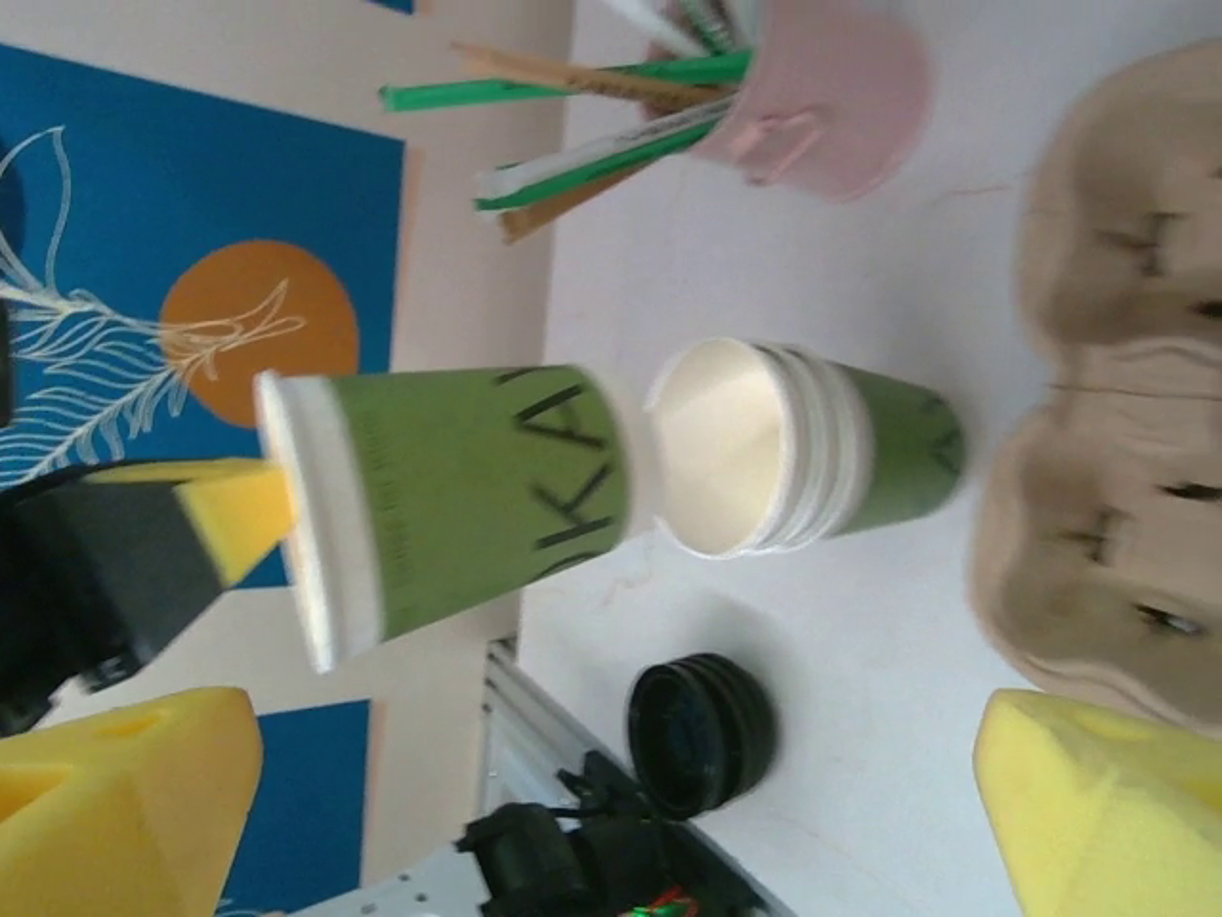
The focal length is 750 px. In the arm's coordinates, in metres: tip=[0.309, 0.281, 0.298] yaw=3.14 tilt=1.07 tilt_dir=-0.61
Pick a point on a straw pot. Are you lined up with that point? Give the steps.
Straw pot: pixel (831, 96)
Where the gripper would land if lowered straight down: right of the image
Gap right in the image ≈ -0.143 m
Gap up in the image ≈ 0.216 m
Image right, in the arm's axes = (cos(yaw), sin(yaw)) = (cos(3.14), sin(3.14)) = (-1.000, 0.002)
Image up, in the arm's axes = (-sin(yaw), cos(yaw)) = (-0.002, -1.000)
Move = gap right * image right + gap up * image up = -0.143 * (-1.000, 0.002) + 0.216 * (-0.002, -1.000) = (0.143, -0.216) m
Goal = tip + move = (0.309, 0.281) + (0.143, -0.216) = (0.452, 0.065) m
Distance to move = sqrt(0.143^2 + (-0.216)^2) = 0.259 m
Lined up (within 0.02 m)? 0.259 >= 0.02, so no
